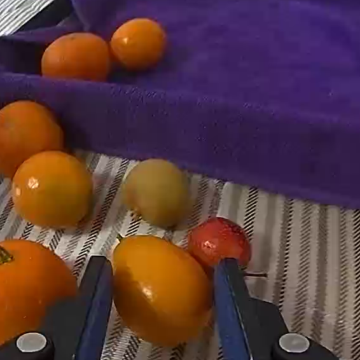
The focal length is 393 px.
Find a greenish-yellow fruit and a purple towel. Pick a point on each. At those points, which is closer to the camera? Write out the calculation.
Greenish-yellow fruit: pixel (155, 193), depth ≈ 15.0 cm
Purple towel: pixel (284, 35), depth ≈ 24.8 cm
Depths: 15.0 < 24.8
Closer: greenish-yellow fruit
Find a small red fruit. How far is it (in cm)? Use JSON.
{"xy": [219, 242], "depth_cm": 13.3}
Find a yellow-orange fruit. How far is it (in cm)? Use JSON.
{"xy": [161, 288], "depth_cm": 10.4}
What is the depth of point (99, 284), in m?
0.10
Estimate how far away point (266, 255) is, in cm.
14.7
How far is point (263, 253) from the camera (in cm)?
14.8
